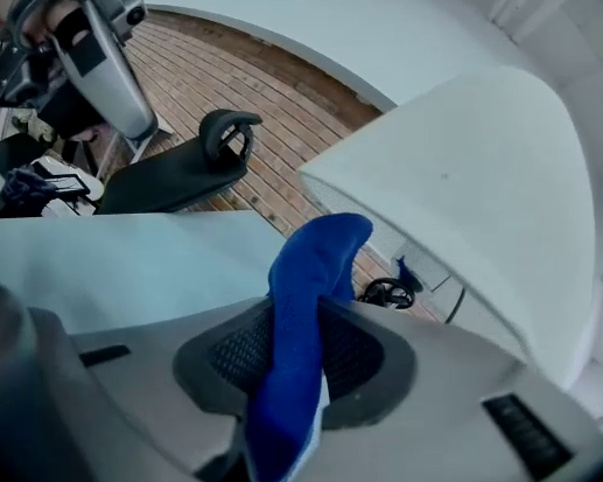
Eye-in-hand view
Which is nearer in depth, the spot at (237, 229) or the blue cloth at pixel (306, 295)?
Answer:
blue cloth at pixel (306, 295)
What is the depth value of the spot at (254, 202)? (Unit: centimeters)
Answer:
74.3
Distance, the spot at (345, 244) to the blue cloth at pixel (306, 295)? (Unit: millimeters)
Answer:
41
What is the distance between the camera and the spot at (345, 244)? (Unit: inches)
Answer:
4.5
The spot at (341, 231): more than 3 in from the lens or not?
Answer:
yes
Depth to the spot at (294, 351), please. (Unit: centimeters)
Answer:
9.8
